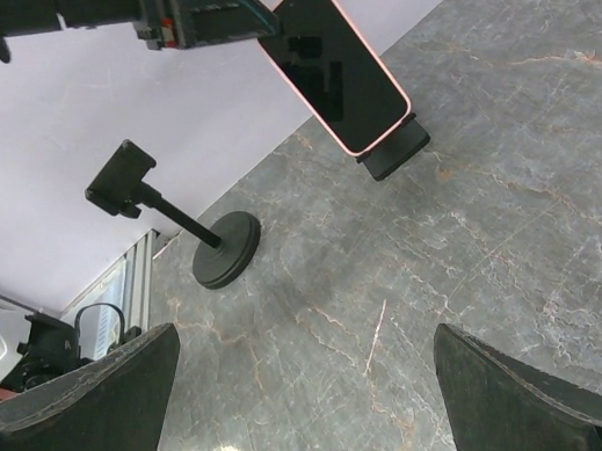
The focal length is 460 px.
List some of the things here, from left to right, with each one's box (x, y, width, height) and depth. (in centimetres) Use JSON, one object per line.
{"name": "black phone stand", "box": [85, 140, 176, 150], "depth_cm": 57.3}
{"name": "black phone stand", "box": [356, 114, 74, 67], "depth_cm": 46.9}

